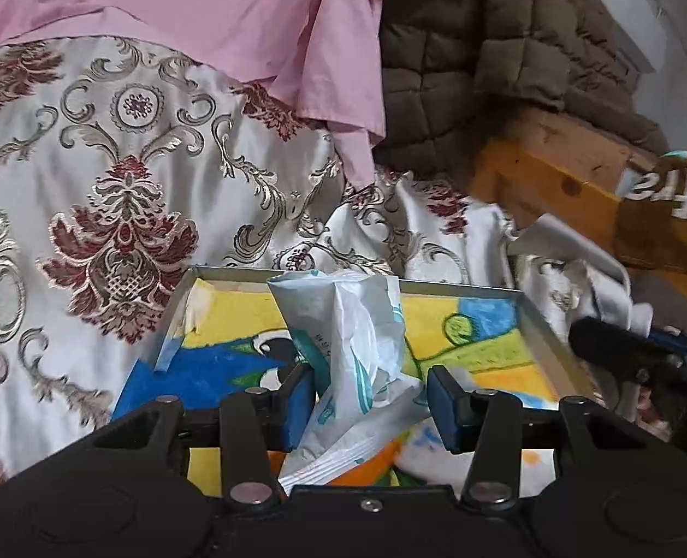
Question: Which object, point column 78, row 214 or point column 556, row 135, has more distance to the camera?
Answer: point column 556, row 135

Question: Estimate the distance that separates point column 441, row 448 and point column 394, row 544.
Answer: about 8.8 inches

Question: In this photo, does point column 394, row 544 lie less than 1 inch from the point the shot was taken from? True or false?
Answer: false

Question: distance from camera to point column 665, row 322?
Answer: about 14.9 inches

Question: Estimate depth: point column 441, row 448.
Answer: about 9.9 inches

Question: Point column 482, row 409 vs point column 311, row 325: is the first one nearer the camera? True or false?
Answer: true

